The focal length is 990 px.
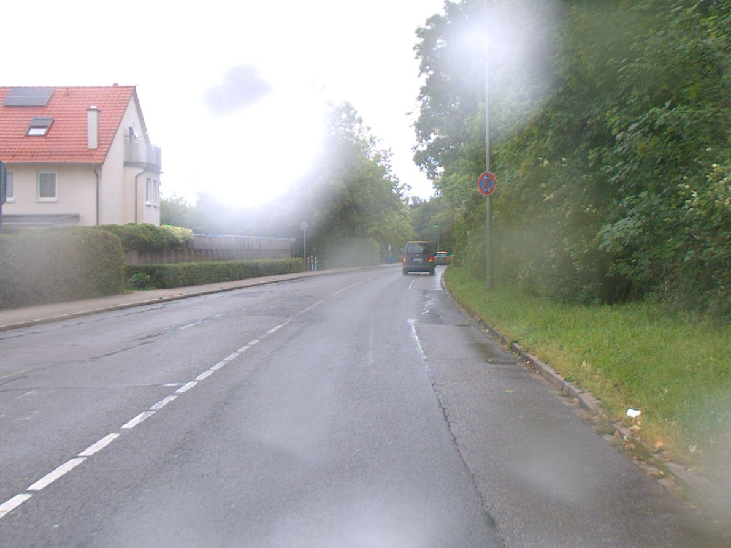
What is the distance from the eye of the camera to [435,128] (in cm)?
5740

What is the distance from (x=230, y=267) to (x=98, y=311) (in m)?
21.4

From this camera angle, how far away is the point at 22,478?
6.55 metres

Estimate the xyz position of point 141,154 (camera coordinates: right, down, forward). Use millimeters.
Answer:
(-12559, -6429, 56066)

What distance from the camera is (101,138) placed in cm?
5004

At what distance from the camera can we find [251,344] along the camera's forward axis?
15.3m

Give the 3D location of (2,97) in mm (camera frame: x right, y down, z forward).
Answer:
(-19546, -9074, 53771)

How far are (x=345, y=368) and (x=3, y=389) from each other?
12.9ft

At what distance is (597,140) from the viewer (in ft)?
60.4

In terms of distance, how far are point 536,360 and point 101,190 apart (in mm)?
39344

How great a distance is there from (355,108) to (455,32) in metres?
25.7

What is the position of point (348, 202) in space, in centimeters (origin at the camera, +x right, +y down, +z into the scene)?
(-127, -517, 7497)

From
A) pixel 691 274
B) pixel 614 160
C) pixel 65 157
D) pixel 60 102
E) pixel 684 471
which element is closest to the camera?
pixel 684 471

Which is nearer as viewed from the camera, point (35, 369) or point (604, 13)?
point (35, 369)

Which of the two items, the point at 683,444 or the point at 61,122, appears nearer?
the point at 683,444

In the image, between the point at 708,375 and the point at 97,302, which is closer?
the point at 708,375

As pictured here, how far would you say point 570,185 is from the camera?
59.9 ft

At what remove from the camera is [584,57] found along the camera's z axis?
16.4 m

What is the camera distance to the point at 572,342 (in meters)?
12.7

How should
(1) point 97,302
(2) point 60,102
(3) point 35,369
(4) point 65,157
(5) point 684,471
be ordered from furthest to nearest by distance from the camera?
(2) point 60,102, (4) point 65,157, (1) point 97,302, (3) point 35,369, (5) point 684,471

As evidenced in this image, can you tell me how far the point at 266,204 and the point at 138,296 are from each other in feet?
146

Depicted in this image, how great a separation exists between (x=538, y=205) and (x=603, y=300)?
3770 mm

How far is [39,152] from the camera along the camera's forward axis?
162 feet
